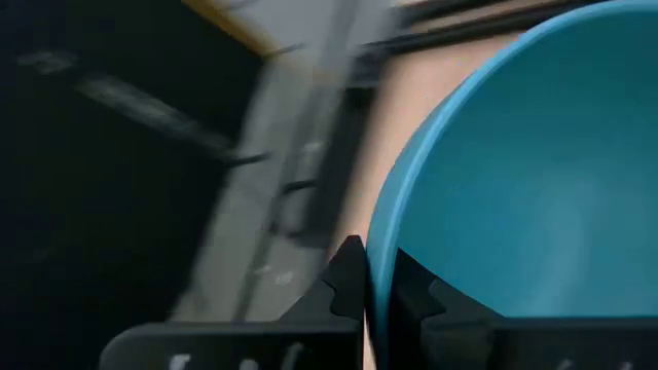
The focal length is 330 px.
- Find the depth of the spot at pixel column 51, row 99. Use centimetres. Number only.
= 140.6
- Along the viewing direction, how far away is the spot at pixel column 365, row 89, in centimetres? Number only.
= 48.3
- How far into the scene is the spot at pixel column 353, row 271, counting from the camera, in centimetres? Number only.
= 7.8
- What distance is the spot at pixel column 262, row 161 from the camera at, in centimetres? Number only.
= 215.1
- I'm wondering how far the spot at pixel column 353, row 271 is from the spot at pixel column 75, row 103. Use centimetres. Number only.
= 184.9
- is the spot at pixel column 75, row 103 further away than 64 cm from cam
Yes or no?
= yes
